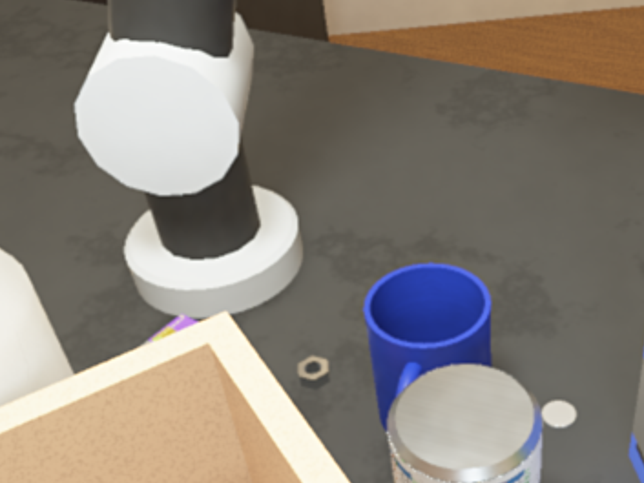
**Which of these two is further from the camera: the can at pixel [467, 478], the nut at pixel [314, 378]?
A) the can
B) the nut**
B)

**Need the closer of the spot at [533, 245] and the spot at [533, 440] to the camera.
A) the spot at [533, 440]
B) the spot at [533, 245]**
A)

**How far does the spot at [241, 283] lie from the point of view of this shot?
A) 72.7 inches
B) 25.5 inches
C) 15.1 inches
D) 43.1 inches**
B)

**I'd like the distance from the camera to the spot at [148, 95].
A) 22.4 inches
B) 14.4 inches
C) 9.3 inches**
A)

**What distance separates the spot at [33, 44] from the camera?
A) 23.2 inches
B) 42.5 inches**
B)

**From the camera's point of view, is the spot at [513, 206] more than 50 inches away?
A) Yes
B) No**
B)

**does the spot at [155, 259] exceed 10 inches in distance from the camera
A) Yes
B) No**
A)

